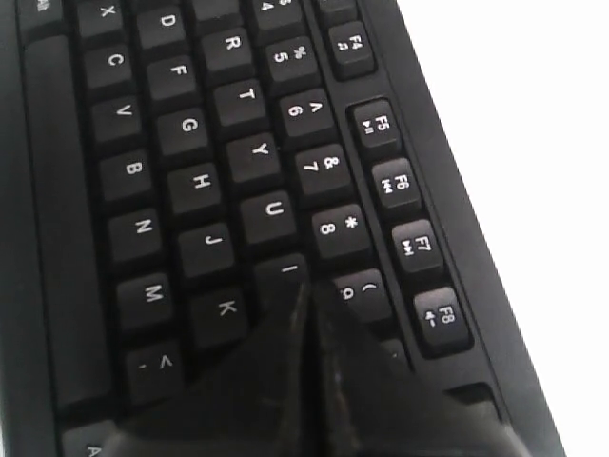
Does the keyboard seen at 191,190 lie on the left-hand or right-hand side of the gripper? Left.
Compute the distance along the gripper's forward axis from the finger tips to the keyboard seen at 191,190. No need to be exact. 3 centimeters.
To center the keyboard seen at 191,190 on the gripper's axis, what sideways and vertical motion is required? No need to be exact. Left: 3 centimeters, up: 3 centimeters.
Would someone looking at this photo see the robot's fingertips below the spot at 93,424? No.
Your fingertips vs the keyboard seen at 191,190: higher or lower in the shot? Lower.
